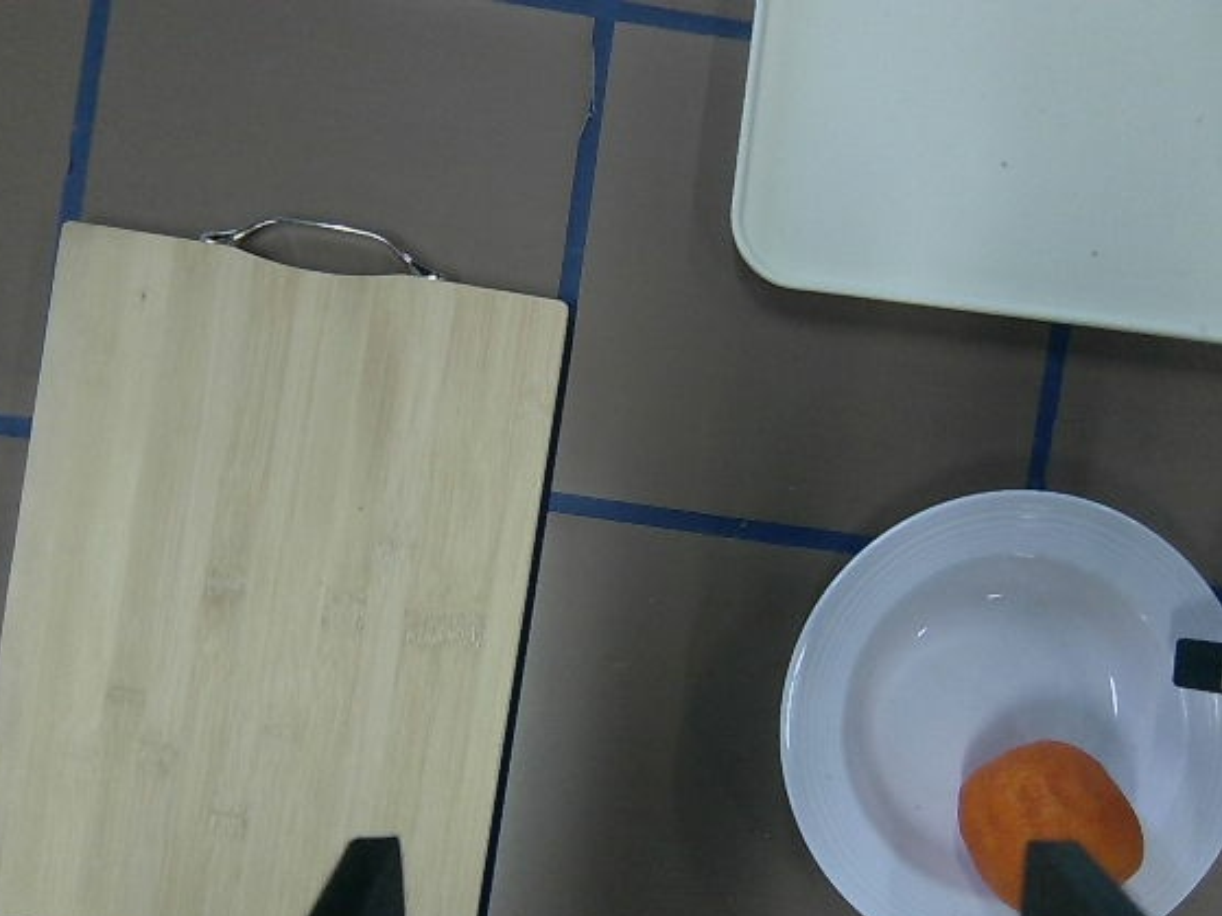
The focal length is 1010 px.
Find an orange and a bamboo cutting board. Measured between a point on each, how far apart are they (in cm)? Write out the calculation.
Orange: pixel (1050, 792), depth ≈ 44.1 cm
Bamboo cutting board: pixel (283, 482), depth ≈ 48.0 cm
Difference in the image plane ≈ 37.2 cm
Depth difference = 48.0 - 44.1 = 3.9 cm
Distance = √(difference in the image plane² + depth difference²) = √(37.2² + 3.9²) = 37.4 cm
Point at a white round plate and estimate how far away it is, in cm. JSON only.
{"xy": [1002, 621], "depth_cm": 49.0}
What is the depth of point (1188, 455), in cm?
50.0
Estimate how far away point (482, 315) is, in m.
0.479
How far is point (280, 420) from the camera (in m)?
0.479
